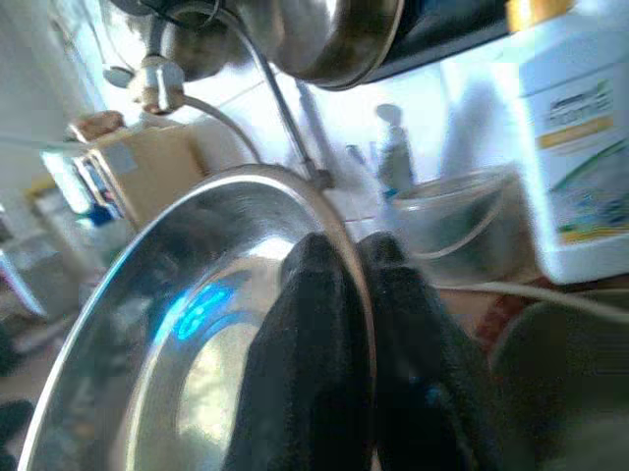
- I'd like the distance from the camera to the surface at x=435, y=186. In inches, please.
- 17.0 inches
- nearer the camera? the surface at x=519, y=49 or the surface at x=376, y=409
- The surface at x=376, y=409
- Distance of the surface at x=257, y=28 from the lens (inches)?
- 17.4 inches
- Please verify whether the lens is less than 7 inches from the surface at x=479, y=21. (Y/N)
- N
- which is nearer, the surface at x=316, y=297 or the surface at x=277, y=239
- The surface at x=316, y=297
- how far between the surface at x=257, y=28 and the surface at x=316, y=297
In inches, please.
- 17.6 inches
